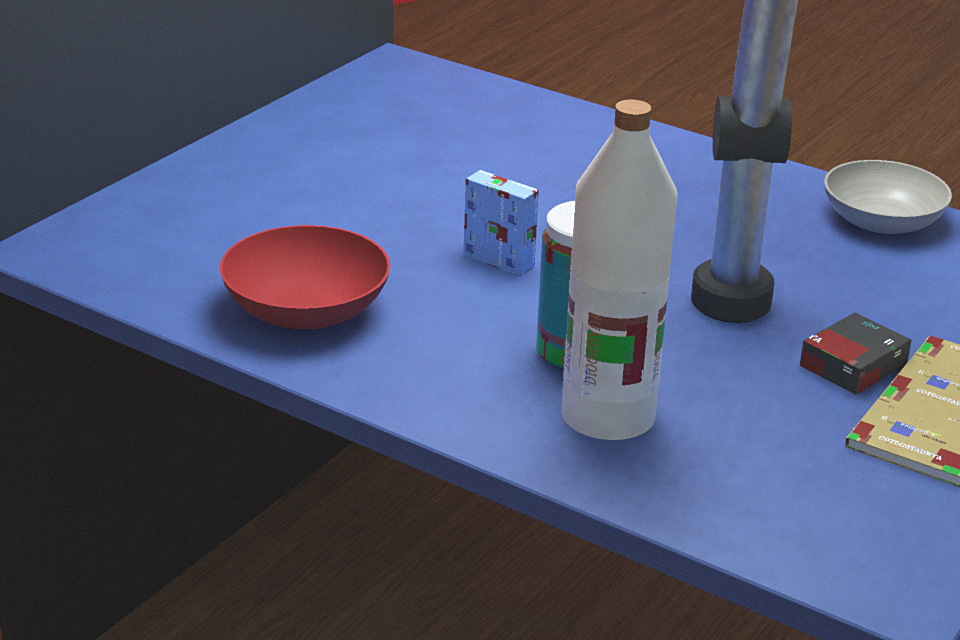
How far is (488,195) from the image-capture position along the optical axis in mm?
1877

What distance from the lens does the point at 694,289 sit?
184.4 cm

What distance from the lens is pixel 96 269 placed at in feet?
6.181

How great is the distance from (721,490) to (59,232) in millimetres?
798

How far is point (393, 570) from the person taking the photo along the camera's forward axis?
2434 mm

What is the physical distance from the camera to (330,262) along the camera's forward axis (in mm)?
1872

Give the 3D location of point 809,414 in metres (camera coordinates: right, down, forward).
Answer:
(0.309, 0.089, 1.692)

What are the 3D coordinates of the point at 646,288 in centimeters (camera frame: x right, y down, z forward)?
(14.5, -2.7, 157.0)

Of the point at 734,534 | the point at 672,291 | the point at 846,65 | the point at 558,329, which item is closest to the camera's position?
the point at 734,534

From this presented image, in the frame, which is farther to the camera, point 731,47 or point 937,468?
point 731,47

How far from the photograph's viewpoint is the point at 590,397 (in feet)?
5.343

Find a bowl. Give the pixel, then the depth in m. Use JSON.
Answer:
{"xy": [305, 275], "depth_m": 1.868}

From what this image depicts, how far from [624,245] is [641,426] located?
195 mm

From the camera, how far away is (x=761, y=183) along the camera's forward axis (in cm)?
176.9

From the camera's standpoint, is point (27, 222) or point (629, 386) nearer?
point (629, 386)

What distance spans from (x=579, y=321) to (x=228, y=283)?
0.375 m

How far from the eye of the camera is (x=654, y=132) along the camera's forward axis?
2.216 metres

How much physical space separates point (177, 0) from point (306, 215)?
29.2cm
